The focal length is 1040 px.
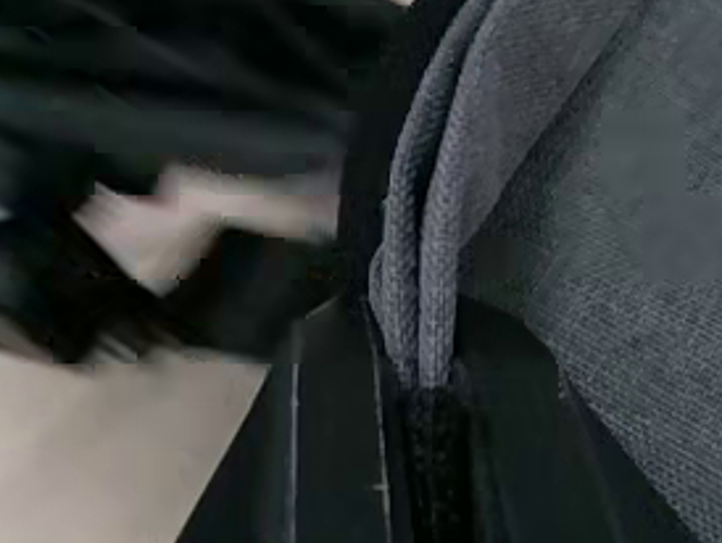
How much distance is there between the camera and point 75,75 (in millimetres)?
145

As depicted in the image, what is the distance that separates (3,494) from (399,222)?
18.5 cm

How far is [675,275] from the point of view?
105mm

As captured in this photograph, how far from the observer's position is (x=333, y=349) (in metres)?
0.079

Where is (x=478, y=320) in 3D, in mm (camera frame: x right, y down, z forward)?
(9, 4, 86)

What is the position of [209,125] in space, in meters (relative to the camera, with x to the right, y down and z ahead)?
(-0.020, -0.019, 0.132)

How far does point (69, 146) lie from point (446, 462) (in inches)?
3.69

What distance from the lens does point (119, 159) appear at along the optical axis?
0.144m

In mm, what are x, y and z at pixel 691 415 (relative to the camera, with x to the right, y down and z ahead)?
(31, 13, 99)

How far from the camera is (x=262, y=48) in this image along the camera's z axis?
0.133 m

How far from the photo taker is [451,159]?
0.087 m

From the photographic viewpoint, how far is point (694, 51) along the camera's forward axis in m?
0.118

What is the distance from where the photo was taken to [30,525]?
0.760 feet

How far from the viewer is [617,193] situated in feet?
0.355
